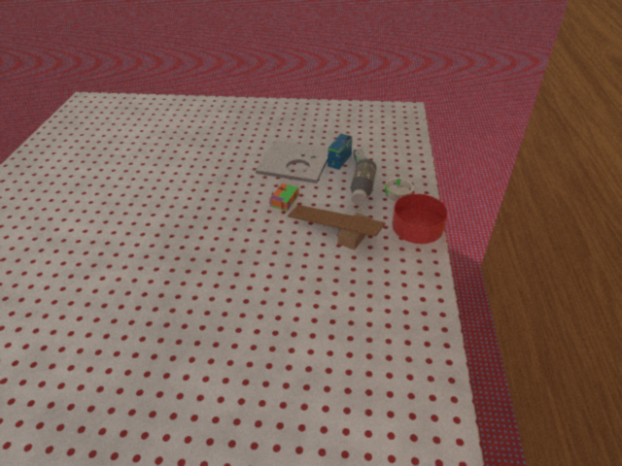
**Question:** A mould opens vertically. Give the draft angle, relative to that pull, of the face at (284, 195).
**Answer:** Around 89 deg

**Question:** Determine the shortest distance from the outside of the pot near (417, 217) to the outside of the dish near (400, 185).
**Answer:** Around 2.7 cm

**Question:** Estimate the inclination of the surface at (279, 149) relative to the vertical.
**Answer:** Around 90 deg

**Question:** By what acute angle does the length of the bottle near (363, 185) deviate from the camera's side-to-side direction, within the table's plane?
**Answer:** Around 77 deg

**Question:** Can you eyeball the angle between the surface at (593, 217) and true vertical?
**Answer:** Around 0 deg

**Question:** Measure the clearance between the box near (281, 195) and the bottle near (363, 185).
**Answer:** Around 10.7 cm

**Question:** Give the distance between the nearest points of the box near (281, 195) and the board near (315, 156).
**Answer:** Around 4.5 cm

